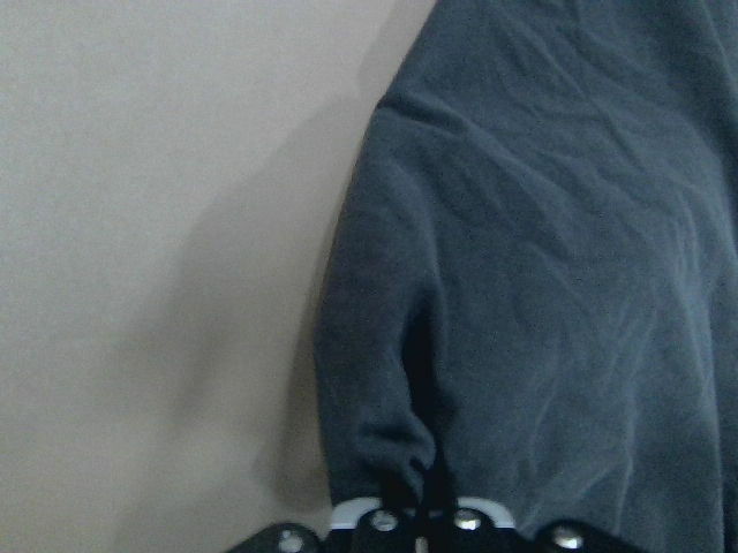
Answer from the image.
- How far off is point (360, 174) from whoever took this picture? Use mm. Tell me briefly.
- Close to 161mm.
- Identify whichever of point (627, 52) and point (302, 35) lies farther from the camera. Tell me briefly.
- Point (627, 52), by depth.
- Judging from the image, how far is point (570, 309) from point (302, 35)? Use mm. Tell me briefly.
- Around 125mm, point to point.
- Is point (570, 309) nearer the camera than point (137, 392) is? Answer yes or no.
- no
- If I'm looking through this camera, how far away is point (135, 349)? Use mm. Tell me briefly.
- I'd say 137mm.
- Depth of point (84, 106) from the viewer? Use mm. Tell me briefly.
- Roughly 129mm from the viewpoint.
